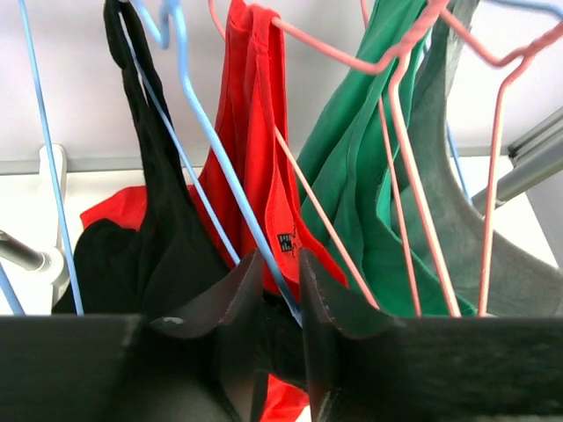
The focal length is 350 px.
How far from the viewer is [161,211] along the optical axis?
302mm

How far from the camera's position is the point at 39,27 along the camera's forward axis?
1.139ft

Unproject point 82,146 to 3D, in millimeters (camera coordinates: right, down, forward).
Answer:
(-310, -108, 526)

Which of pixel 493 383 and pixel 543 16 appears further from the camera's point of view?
pixel 543 16

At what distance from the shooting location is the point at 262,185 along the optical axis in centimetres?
29.3

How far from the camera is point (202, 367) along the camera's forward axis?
1.97 inches

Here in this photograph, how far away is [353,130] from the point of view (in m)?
0.326

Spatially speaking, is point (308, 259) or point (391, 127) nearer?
point (308, 259)

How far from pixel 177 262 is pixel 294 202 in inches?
4.60

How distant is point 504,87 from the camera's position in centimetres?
17.2

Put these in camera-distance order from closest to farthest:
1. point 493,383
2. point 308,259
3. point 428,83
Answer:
point 493,383
point 308,259
point 428,83

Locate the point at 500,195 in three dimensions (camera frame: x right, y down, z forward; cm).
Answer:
(20.3, -2.0, 32.1)

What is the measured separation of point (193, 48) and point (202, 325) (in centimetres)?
40.7

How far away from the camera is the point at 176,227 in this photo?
285mm

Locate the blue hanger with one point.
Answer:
(215, 149)

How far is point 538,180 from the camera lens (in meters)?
0.287

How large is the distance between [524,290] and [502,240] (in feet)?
0.114

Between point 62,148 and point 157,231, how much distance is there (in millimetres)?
304
